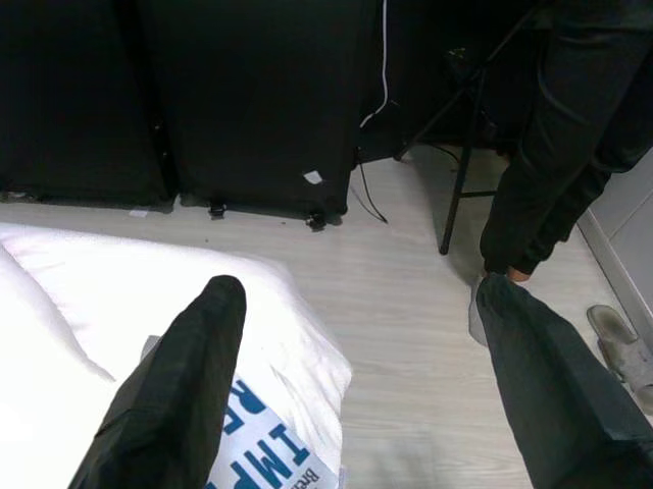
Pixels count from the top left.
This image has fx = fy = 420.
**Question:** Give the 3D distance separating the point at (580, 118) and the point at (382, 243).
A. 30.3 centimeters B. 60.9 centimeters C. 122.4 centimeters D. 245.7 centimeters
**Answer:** B

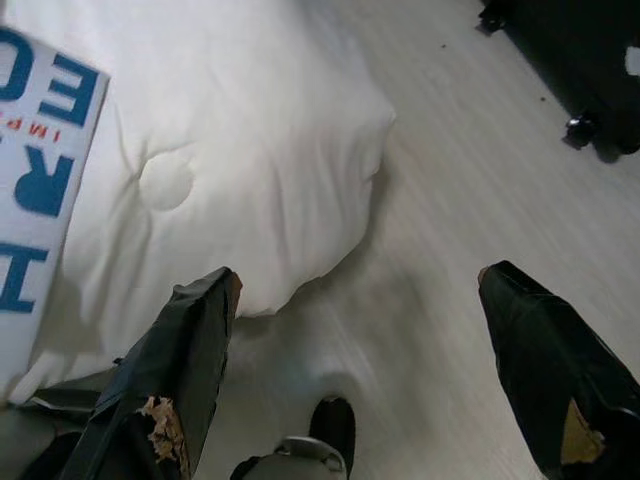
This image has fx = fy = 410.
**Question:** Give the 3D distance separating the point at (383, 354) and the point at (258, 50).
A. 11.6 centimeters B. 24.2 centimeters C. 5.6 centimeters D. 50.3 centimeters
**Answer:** D

